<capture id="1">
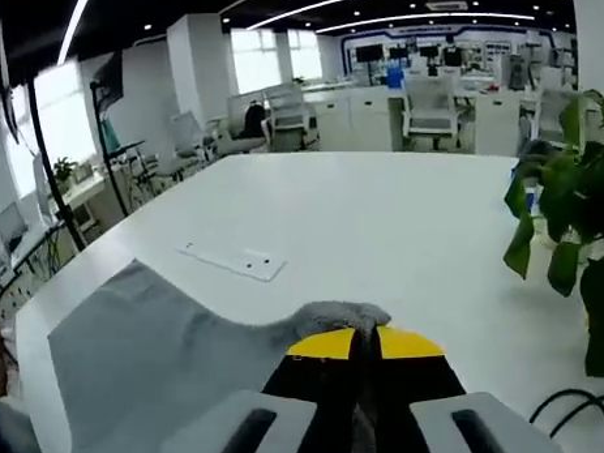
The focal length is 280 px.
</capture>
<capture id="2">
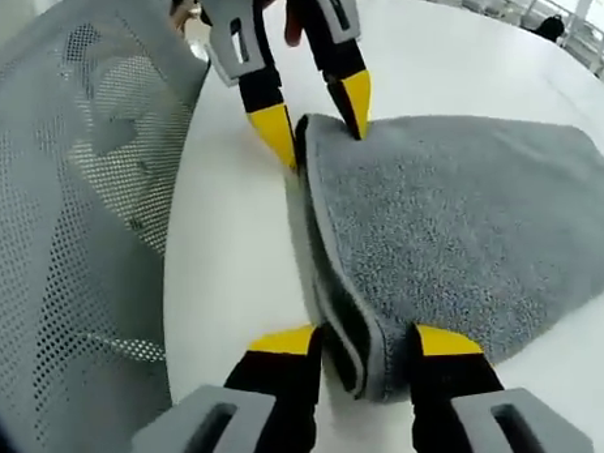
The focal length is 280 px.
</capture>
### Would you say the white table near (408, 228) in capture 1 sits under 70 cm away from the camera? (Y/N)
Y

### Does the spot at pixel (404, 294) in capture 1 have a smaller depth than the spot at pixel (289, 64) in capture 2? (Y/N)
N

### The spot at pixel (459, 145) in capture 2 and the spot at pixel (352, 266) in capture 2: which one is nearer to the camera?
spot at pixel (352, 266) in capture 2

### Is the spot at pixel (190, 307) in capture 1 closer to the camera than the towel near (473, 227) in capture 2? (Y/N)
N

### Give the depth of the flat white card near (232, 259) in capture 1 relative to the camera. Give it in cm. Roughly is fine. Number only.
52

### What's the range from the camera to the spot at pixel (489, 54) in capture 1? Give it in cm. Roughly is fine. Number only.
425

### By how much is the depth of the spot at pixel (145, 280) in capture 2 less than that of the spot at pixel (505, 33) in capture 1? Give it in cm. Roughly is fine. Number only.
358

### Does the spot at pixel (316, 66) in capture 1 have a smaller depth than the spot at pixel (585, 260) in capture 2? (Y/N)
N

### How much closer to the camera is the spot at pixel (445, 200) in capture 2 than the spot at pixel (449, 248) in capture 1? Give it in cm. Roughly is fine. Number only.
25

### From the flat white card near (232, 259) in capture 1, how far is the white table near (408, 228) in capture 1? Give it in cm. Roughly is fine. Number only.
34

